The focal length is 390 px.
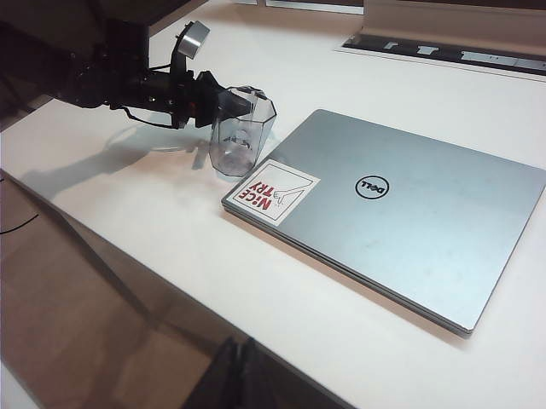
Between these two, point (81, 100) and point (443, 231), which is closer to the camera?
point (443, 231)

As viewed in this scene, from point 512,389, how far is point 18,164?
2.633 feet

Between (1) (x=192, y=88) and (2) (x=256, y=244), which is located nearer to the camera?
(2) (x=256, y=244)

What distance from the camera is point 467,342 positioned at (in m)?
0.352

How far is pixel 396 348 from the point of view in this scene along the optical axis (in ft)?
1.183

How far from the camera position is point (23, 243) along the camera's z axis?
69.58 inches

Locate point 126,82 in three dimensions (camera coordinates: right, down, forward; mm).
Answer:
(-211, -169, 543)

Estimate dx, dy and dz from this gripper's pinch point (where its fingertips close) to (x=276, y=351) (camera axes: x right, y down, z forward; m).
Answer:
(0.008, 0.108, 0.285)

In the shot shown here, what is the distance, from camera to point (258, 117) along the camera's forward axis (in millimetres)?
524

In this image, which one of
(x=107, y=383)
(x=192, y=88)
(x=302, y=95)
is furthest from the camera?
(x=107, y=383)

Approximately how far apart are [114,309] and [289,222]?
1.191 metres

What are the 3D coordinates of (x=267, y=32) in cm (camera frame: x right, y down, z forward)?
(-2.4, -39.0, 89.0)

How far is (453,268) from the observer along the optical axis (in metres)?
0.383

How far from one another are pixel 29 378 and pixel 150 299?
45.4 centimetres

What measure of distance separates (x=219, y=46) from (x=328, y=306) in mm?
699

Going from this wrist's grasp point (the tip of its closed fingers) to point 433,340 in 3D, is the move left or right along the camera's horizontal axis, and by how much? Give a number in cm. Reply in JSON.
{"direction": "right", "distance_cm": 15.3}

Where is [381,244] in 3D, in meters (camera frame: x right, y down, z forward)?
(0.112, 0.045, 0.417)

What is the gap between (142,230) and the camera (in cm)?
53.1

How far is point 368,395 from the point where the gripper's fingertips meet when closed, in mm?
288

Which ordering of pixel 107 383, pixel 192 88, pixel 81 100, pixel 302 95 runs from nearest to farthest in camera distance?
pixel 81 100, pixel 192 88, pixel 302 95, pixel 107 383

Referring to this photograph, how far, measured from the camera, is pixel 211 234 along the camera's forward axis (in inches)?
19.76

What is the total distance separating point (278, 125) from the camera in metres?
0.637

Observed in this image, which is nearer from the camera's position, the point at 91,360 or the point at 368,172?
the point at 368,172

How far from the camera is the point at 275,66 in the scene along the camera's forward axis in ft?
2.544

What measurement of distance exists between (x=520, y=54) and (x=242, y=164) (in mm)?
499

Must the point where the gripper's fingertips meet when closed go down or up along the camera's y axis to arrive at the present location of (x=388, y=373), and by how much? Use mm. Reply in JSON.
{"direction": "down", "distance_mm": 115}

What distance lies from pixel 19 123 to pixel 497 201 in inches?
35.20
